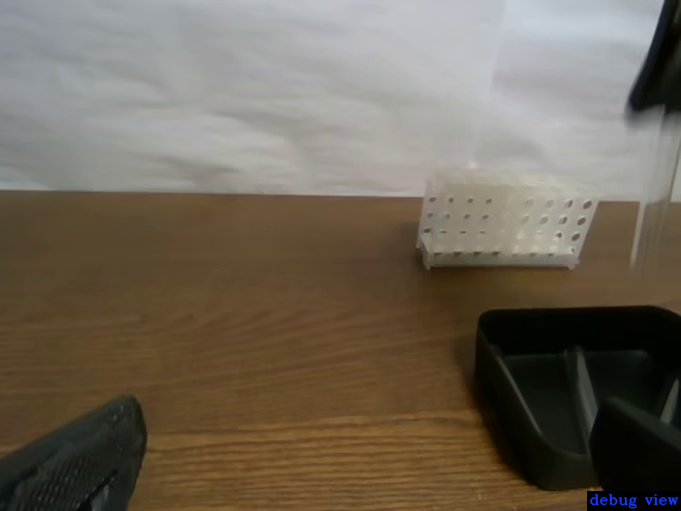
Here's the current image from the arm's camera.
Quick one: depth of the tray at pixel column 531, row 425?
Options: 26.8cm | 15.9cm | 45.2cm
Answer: 26.8cm
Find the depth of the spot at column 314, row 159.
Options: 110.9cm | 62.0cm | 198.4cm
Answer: 62.0cm
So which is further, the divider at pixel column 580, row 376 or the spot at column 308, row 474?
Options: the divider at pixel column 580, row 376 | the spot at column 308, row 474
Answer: the divider at pixel column 580, row 376
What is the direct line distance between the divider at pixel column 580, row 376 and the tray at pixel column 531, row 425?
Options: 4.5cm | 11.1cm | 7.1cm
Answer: 11.1cm
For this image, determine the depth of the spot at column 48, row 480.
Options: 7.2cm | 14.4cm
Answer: 7.2cm
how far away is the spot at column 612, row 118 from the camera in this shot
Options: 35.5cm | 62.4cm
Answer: 62.4cm
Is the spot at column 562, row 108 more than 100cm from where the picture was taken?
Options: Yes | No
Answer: No
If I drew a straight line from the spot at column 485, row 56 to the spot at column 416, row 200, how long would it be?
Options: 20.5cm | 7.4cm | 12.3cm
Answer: 20.5cm
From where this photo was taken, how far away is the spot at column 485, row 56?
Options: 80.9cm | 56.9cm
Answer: 56.9cm
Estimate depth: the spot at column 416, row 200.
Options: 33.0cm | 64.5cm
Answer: 64.5cm
